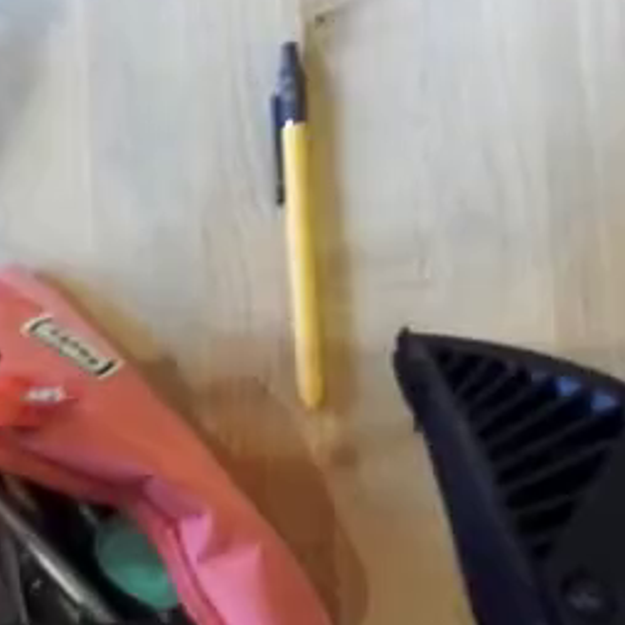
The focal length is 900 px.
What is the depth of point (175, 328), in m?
0.375
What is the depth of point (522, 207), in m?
0.352
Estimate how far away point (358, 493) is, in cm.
36.1
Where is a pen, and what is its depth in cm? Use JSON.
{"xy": [289, 107], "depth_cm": 36.0}
